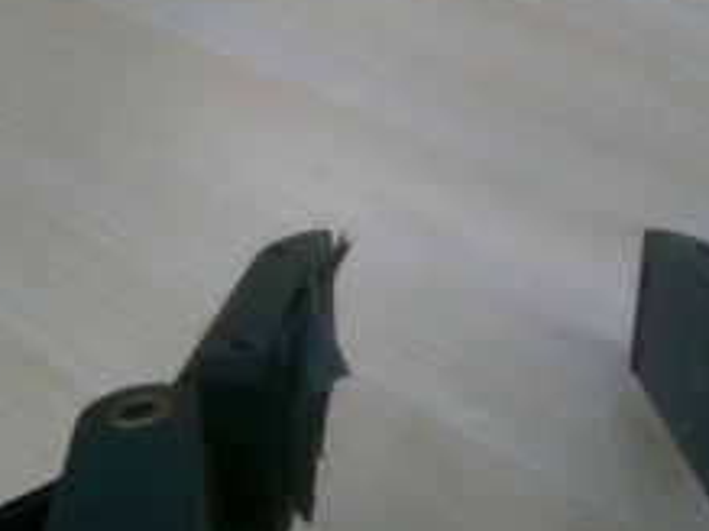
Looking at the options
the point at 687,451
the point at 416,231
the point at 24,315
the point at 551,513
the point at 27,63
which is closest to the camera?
the point at 687,451

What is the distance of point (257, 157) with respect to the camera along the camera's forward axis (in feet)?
0.523

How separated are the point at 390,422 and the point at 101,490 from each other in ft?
0.245

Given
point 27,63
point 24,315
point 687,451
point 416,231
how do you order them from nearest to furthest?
point 687,451
point 416,231
point 24,315
point 27,63

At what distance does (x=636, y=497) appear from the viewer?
11.1 centimetres

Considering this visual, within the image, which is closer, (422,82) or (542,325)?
(542,325)

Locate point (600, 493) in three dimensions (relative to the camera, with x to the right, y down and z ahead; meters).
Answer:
(0.040, 0.037, 0.113)

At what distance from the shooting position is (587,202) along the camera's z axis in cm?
13.2

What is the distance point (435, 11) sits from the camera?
0.526 feet

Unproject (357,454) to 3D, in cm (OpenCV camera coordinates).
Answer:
(0.1, 3.4, 12.7)

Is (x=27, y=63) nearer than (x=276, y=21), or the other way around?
(x=276, y=21)

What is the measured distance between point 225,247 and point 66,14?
93mm

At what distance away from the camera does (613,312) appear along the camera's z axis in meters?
0.123

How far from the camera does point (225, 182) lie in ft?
0.522

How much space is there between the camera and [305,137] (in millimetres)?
157

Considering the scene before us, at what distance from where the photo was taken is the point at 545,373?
0.402 ft

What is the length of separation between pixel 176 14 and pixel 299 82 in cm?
4.5

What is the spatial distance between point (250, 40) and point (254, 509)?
12.8cm

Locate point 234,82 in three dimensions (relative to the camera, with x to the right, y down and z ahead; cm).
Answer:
(-2.8, -4.4, 17.0)

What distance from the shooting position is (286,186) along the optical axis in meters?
0.154
